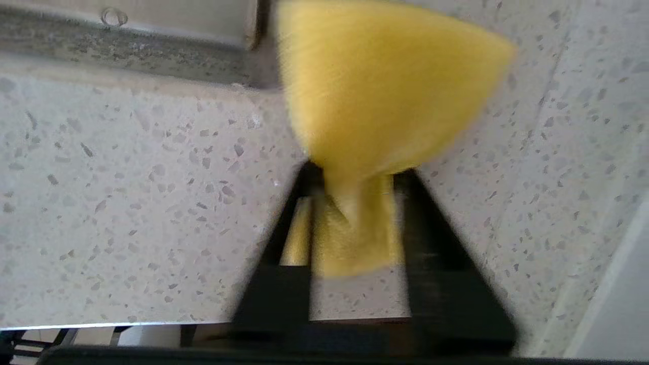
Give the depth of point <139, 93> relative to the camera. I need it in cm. 10.7 centimeters
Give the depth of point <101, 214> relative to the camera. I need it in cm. 11.2 centimeters
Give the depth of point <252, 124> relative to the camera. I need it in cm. 11.7 centimeters
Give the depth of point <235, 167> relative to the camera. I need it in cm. 12.0 centimeters
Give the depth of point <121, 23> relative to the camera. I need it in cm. 27.2 centimeters
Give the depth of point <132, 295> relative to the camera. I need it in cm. 12.3 centimeters
